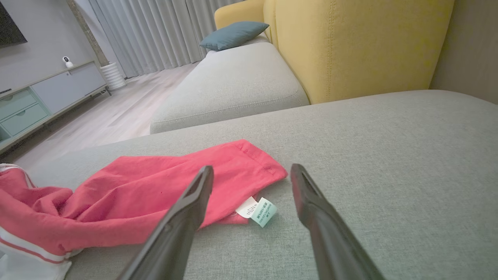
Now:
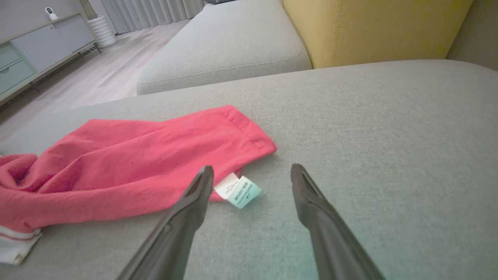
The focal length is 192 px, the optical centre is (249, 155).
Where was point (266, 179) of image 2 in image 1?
[280, 203]
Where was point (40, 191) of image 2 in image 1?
[79, 219]
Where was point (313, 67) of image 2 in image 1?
[310, 102]
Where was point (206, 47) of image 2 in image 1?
[213, 89]
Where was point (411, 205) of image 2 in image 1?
[411, 219]
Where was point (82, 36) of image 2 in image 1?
[94, 81]
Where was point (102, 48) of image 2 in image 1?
[112, 91]
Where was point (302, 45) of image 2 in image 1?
[299, 84]
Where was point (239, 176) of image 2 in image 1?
[257, 200]
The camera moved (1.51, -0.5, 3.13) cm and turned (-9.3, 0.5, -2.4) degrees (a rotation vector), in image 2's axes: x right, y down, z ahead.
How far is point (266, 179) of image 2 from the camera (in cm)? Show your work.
Same point in image 1: (280, 203)
Lens distortion: small
With the camera's turn undone = (280, 203) rotated by (9.3, -0.5, 2.4) degrees = (276, 172)
Shift in x = 276 - 266 = 10 px
Pixels from centre = 276 - 249 = 27 px
Depth = (focal length * move right - pixels from centre * move ahead) / shift = (192 * 1.51 - 27 * 3.13) / 10 = (289.92 - 84.51) / 10 = 205.41 / 10 = 20.5 cm
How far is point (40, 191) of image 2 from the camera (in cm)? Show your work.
Same point in image 1: (79, 219)
Lens distortion: too large to triangulate
Estimated depth: about 18.6 cm
